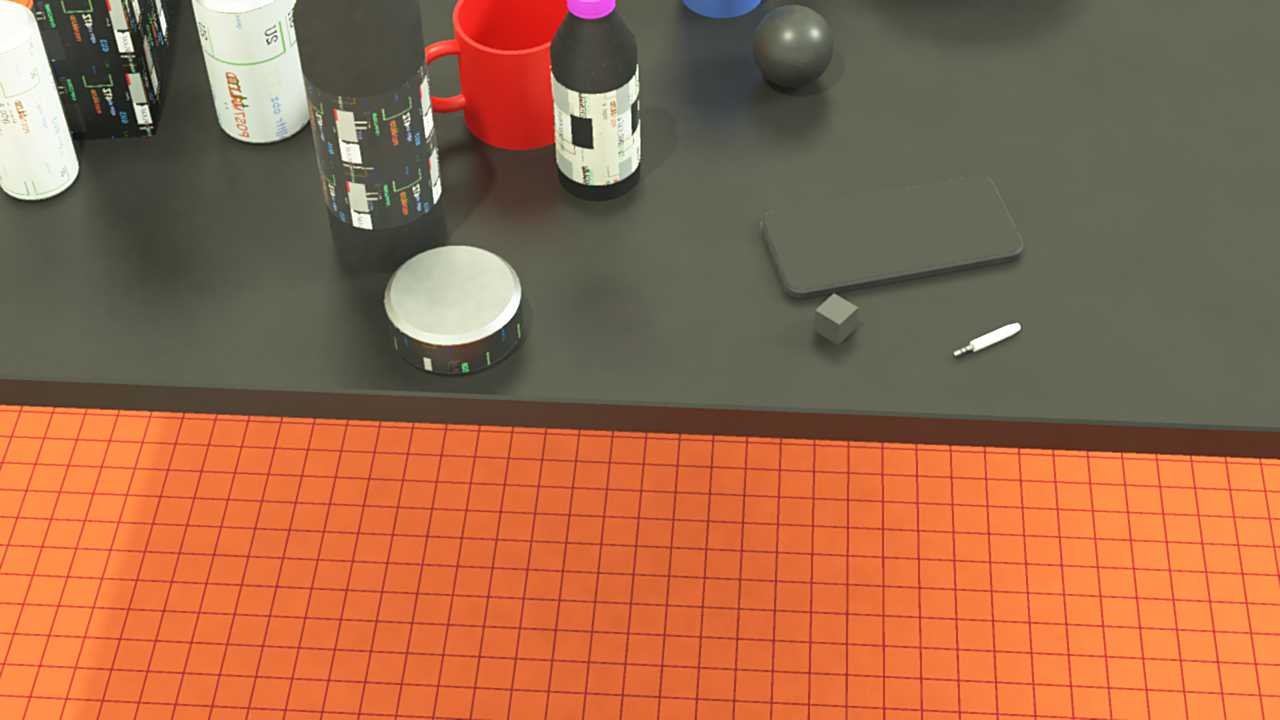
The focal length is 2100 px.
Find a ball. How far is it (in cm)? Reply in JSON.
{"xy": [793, 46], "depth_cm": 144.0}
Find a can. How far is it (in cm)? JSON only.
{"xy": [454, 309], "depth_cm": 129.7}
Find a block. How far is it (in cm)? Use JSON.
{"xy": [836, 319], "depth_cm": 130.7}
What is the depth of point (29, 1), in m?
2.620
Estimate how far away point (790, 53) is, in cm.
144.2
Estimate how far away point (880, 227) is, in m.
1.376
